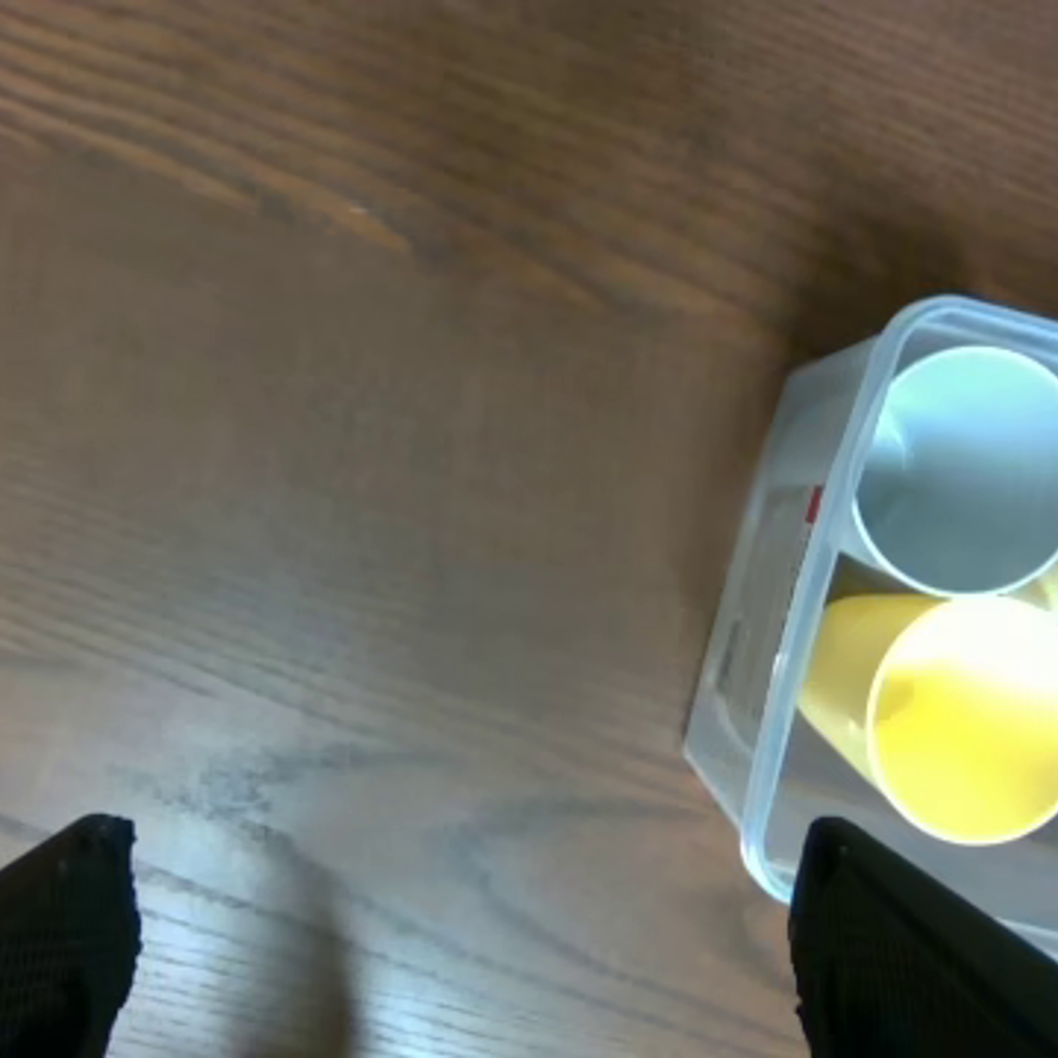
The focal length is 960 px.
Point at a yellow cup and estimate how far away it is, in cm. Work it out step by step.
Location: (950, 689)
Opposite edges: (949, 601), (949, 841)
Size in the image = 841 - 601 = 240 px
True size ≈ 7.5 cm
Depth = focal length × true size / size in the image = 960 × 7.5 / 240 = 30.0 cm
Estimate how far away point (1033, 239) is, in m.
0.372
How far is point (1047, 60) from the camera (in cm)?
36.7
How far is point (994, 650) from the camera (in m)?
0.303
